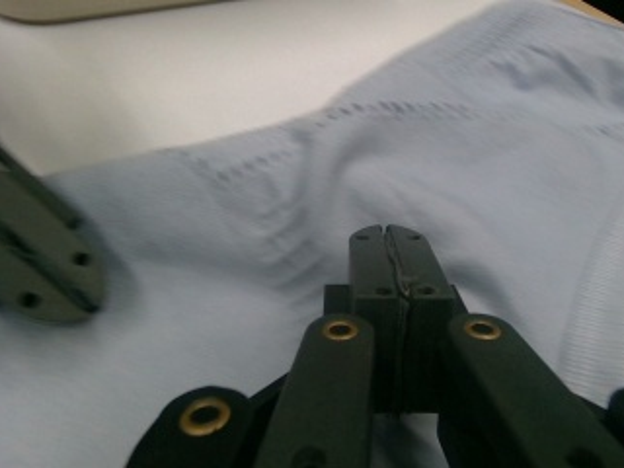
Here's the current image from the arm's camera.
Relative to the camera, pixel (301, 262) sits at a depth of 10.6 centimetres.
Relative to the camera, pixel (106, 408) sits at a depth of 8.7 centimetres.
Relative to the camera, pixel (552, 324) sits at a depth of 10.5 centimetres.
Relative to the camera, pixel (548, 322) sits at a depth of 10.5 centimetres.
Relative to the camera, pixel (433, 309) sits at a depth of 6.8 centimetres.
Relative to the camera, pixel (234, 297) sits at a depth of 10.2 centimetres.
